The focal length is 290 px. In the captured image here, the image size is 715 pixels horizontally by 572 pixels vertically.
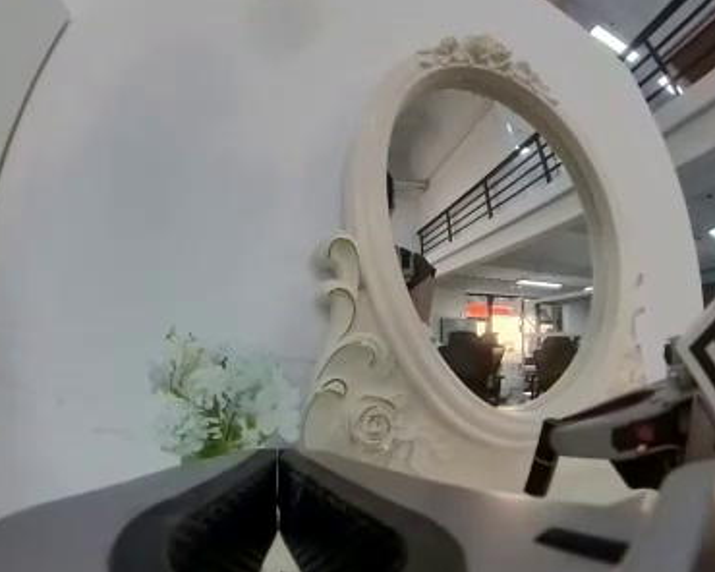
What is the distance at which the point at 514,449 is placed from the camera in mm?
380

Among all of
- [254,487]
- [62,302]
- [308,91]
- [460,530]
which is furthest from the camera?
[308,91]

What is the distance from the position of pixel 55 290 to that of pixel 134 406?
241mm

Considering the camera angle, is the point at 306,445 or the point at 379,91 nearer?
the point at 306,445

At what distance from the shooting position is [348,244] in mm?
357

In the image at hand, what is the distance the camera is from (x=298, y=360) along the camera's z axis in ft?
1.254

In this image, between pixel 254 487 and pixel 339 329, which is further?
pixel 339 329

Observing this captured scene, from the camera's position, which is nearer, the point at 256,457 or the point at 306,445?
the point at 256,457

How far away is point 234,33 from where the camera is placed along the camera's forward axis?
0.460 m

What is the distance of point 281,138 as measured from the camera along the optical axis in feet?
1.430

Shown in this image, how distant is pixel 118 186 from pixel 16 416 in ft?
1.479

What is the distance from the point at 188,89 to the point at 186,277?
362 mm

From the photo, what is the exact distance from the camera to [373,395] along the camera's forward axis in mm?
344

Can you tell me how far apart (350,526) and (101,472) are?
483mm

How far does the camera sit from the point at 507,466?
38.0 centimetres

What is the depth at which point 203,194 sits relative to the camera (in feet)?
1.282

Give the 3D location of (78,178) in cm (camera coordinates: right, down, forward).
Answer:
(-46.9, -20.3, 34.1)

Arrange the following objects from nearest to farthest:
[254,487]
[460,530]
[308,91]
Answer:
[460,530] → [254,487] → [308,91]

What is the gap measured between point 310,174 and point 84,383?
48.3 centimetres

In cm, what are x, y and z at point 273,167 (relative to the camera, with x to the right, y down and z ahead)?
(-12.3, -18.8, 42.4)

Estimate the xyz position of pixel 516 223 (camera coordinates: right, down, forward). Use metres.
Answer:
(2.162, -0.835, 3.901)

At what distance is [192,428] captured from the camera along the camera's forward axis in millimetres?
173

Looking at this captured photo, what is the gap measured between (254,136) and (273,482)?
18.96 inches
